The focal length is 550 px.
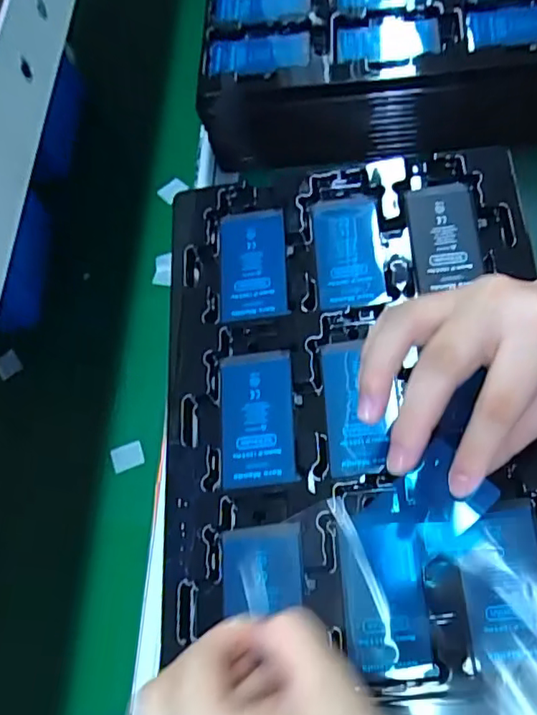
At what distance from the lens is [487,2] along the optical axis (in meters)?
0.506

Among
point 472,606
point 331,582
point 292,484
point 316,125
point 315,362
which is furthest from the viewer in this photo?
point 316,125

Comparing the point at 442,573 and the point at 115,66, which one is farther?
the point at 115,66

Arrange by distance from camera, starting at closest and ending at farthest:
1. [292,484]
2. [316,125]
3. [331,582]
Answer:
[331,582]
[292,484]
[316,125]

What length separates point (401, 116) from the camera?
1.651 feet

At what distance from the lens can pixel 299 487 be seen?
0.296 meters

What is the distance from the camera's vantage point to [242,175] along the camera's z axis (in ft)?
1.889

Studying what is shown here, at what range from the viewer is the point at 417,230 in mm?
365

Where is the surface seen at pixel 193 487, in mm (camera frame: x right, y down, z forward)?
(-40, 75, 309)

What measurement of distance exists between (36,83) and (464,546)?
0.341 m

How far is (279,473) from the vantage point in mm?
306

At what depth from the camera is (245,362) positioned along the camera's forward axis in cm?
35.0

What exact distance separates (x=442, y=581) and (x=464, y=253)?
0.203 metres

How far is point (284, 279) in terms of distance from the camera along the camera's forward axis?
0.372 m

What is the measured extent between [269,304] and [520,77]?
0.281 meters

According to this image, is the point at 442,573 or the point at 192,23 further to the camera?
the point at 192,23

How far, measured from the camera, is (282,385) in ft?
1.098

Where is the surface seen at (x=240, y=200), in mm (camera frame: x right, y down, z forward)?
(-13, -99, 416)

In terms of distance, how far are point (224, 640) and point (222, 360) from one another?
0.597ft

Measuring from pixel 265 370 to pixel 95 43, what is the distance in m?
0.897

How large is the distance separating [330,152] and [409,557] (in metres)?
0.390

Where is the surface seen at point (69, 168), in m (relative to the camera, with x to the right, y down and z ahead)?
(-0.193, -0.178, 0.668)
